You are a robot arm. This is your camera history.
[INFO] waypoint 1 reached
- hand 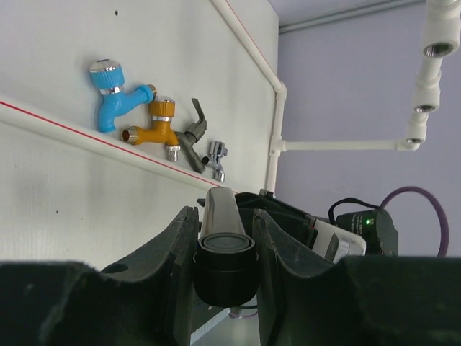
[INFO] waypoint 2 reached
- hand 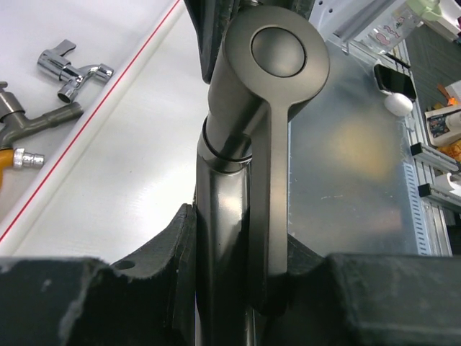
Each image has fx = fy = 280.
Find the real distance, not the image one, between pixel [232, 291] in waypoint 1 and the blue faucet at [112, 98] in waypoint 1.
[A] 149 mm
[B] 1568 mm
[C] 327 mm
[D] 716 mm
C
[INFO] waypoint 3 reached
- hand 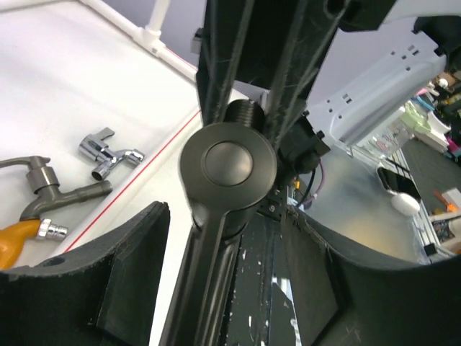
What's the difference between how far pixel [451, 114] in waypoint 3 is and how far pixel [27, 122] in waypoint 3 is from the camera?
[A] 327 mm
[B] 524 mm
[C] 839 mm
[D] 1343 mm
C
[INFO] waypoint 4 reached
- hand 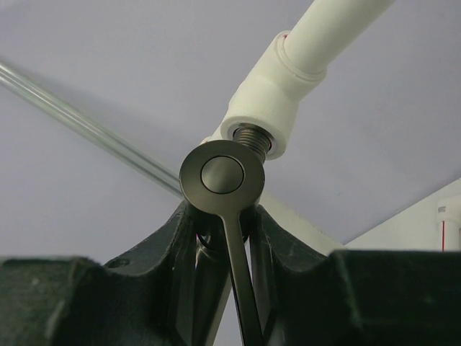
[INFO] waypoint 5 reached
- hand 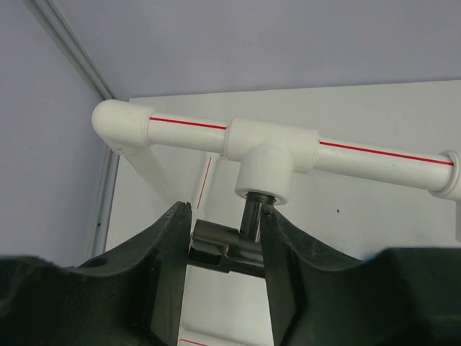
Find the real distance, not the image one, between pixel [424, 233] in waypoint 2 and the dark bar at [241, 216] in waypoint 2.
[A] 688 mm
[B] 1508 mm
A
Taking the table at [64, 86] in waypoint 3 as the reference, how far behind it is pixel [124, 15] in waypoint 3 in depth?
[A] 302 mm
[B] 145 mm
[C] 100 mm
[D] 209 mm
D
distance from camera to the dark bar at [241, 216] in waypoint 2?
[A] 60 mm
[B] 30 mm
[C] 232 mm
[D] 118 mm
D
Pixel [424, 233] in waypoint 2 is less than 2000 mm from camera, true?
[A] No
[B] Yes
B
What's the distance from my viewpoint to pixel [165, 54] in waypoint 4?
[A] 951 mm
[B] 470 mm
B
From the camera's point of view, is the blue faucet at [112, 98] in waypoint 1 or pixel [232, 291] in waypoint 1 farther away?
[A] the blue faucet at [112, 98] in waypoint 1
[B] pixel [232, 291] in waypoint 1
A
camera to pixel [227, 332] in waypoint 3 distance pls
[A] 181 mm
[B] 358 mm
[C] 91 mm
B
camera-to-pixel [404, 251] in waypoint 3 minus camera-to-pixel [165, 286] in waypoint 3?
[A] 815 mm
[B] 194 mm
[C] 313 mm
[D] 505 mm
C
